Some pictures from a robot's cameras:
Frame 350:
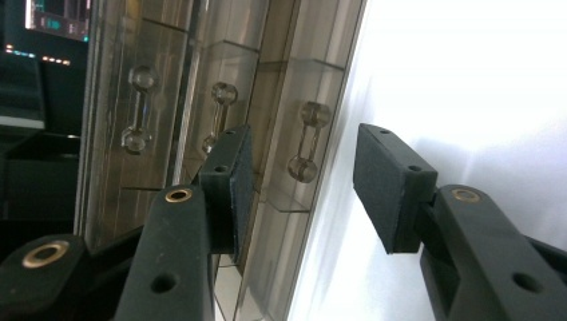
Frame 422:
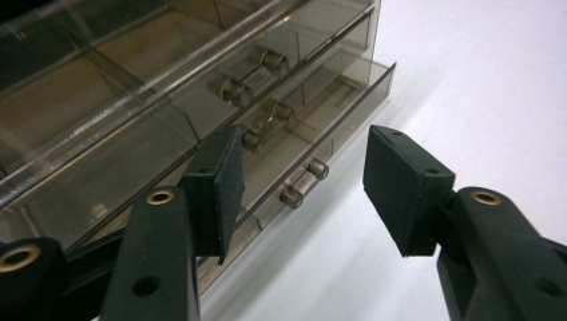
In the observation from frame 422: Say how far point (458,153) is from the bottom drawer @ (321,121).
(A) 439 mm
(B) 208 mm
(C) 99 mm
C
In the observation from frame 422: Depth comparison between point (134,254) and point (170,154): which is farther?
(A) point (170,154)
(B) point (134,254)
A
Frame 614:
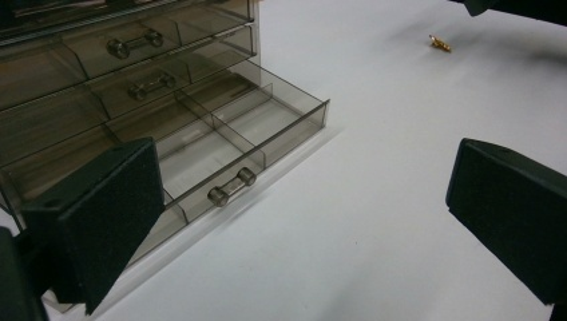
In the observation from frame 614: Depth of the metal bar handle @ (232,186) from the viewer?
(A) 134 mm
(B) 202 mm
B
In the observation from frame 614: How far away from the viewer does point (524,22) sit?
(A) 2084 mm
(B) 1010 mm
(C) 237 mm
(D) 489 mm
D
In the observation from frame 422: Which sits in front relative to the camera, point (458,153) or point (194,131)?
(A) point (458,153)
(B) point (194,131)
B
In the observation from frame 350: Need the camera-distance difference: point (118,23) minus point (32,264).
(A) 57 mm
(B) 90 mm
A
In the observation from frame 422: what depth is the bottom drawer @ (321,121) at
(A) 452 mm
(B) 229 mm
B
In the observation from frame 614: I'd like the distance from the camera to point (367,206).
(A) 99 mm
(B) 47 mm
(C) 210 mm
C
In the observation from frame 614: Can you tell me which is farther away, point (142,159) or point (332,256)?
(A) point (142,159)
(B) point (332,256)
B
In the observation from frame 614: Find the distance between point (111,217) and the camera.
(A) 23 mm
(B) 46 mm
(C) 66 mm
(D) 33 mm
C
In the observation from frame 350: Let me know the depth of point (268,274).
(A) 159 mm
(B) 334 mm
A
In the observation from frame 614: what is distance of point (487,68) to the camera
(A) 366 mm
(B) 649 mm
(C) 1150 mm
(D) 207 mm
A
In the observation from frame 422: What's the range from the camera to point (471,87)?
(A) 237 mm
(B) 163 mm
A
